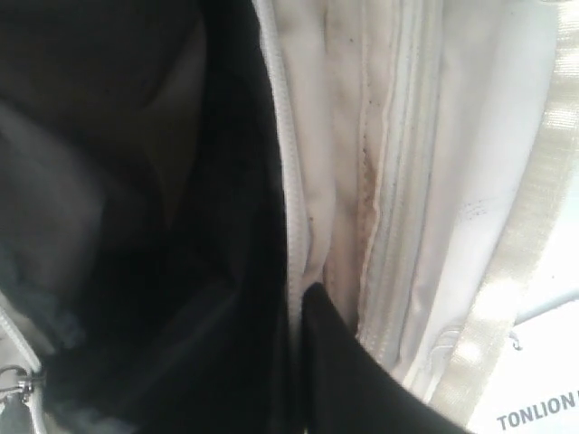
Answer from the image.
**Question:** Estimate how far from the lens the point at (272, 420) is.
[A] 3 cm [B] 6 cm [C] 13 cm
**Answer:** [B]

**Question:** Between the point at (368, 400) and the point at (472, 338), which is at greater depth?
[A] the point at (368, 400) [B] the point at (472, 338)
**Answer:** [B]

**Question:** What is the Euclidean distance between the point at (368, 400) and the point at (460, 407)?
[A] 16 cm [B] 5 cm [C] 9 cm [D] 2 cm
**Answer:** [A]

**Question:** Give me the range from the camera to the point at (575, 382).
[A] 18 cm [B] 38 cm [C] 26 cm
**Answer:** [A]

